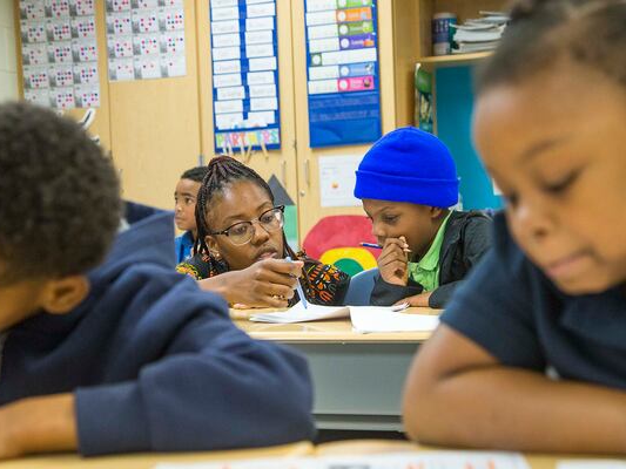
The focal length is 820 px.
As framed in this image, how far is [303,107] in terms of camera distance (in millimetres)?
4036

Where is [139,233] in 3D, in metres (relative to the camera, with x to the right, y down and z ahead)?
(-0.20, 0.00, 0.95)

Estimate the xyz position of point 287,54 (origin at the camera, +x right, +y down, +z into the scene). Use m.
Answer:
(-0.13, -0.89, 4.04)

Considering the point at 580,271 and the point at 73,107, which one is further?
the point at 73,107

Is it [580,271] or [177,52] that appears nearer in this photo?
[580,271]

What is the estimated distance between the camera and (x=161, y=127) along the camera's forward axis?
4.27 m

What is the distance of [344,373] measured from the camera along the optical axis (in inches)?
75.2

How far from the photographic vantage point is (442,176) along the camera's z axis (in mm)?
2563

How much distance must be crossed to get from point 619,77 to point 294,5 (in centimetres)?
354

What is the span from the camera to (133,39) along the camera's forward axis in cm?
433

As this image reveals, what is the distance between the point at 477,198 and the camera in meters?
4.25

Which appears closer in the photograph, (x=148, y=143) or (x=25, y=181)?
(x=25, y=181)

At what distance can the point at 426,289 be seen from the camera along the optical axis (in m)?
2.51

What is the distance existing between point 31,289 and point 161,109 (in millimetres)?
3569

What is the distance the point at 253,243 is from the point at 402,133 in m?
0.58

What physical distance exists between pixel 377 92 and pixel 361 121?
0.52 ft

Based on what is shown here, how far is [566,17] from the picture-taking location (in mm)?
672

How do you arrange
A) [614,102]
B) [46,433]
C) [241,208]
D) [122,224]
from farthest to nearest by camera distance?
[241,208]
[122,224]
[46,433]
[614,102]

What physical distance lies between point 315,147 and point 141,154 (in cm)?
97

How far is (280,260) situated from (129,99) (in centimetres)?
241

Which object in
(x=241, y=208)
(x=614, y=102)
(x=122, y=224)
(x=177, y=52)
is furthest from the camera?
(x=177, y=52)

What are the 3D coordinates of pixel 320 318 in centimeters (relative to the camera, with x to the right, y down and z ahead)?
(2, 21, 207)

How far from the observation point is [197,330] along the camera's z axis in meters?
0.86
